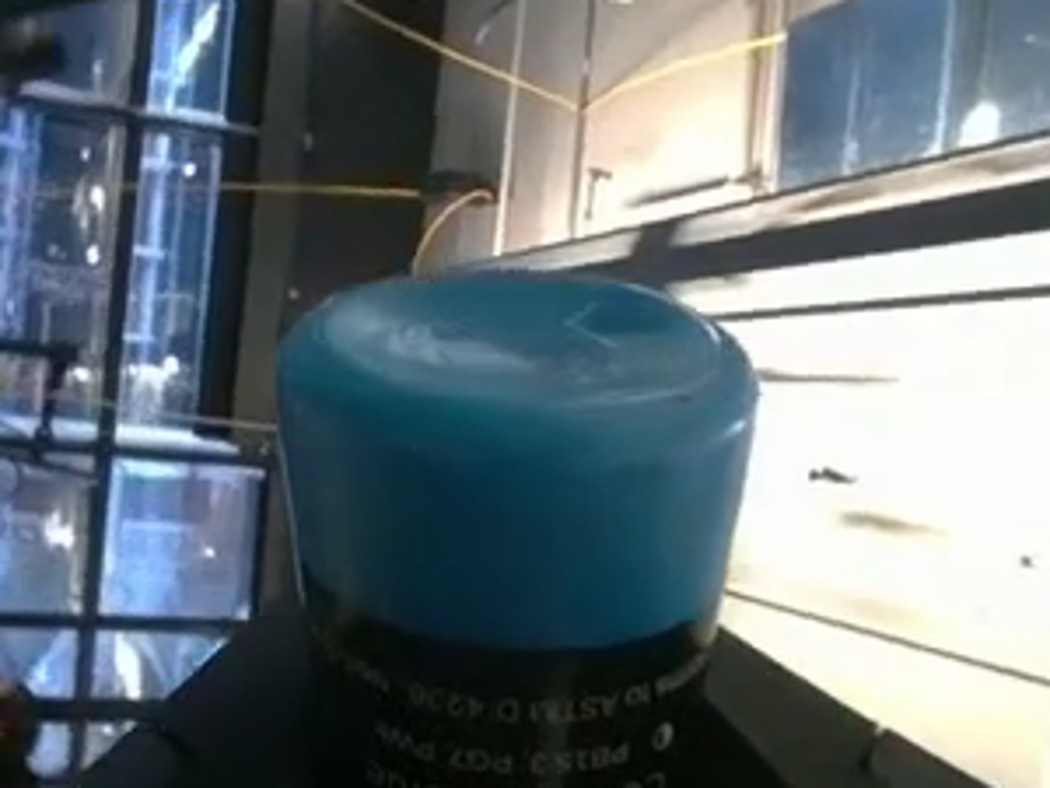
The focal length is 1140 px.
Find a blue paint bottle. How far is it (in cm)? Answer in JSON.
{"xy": [516, 408], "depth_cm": 7.1}
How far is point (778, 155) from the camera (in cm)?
218.9
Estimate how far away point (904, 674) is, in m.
2.536
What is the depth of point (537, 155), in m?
4.030
